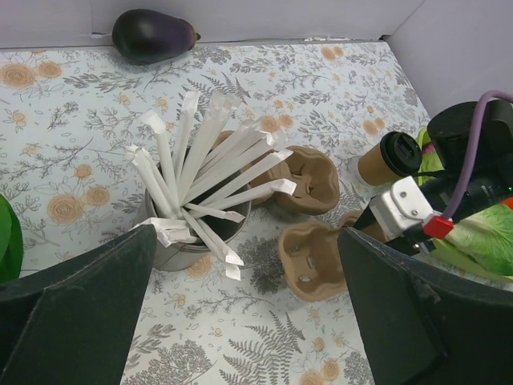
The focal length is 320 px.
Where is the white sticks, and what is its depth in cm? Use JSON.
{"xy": [209, 156], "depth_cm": 33.0}
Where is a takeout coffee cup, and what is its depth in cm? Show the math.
Location: (370, 168)
Edges: (367, 184), (415, 140)
Size in pixels = √((415 − 367)² + (184 − 140)²) = 65 px
Actual size ≈ 11.5 cm
Distance = focal length × actual size / size in pixels = 320 × 11.5 / 65 = 56.6 cm
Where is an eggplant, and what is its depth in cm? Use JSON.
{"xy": [153, 34], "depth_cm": 46.5}
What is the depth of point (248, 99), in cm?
58.1
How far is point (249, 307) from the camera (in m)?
0.45
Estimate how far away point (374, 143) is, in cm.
68.9
